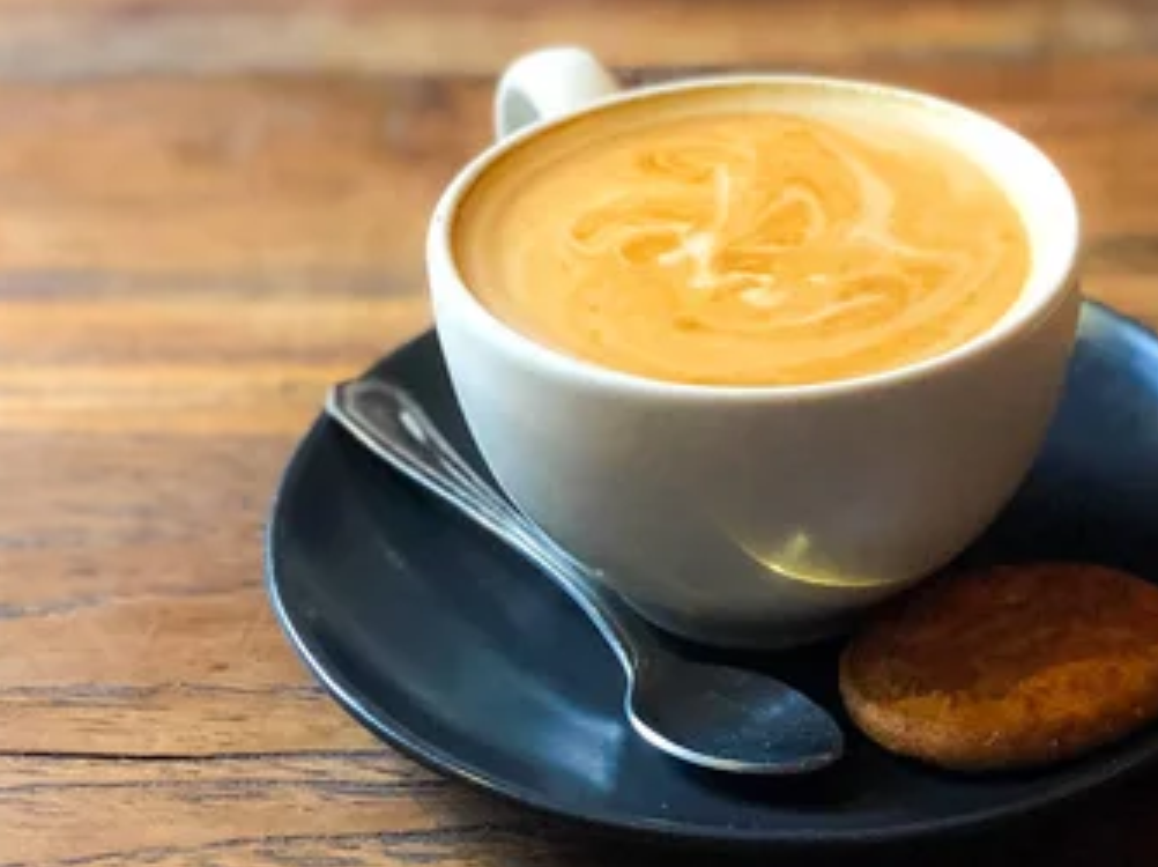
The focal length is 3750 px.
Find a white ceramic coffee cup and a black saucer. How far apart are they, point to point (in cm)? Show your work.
White ceramic coffee cup: pixel (761, 452), depth ≈ 52.4 cm
Black saucer: pixel (559, 681), depth ≈ 55.4 cm
Offset in the image plane ≈ 4.7 cm
Depth offset = 55.4 - 52.4 = 3.0 cm
Distance = √(offset in the image plane² + depth offset²) = √(4.7² + 3.0²) = 5.6 cm
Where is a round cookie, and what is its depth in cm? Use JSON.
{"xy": [1017, 664], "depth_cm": 53.3}
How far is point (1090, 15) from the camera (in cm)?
80.4
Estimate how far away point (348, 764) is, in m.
0.551
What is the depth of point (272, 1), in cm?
82.2
